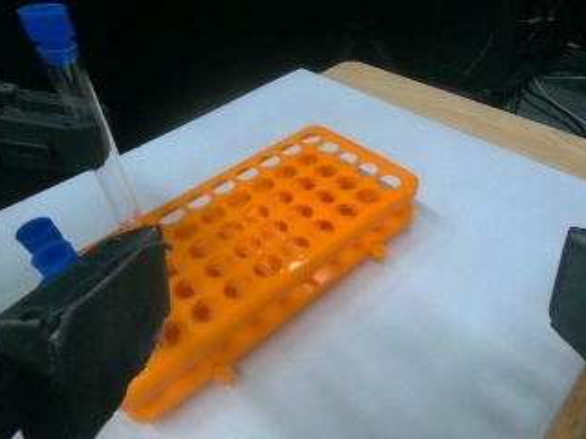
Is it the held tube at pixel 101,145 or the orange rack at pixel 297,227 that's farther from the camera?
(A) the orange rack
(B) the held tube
(A) the orange rack
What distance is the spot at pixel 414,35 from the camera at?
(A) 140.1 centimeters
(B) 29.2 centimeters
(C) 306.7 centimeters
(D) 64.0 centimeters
(A) 140.1 centimeters
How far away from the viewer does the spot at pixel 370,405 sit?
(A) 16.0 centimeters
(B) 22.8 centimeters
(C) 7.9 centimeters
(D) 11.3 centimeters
(B) 22.8 centimeters
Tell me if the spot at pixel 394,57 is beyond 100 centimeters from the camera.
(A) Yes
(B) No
(A) Yes
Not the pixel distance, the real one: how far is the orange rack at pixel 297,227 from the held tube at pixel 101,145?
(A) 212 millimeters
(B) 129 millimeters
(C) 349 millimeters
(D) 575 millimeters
(B) 129 millimeters
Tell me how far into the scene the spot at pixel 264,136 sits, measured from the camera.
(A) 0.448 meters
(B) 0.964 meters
(A) 0.448 meters
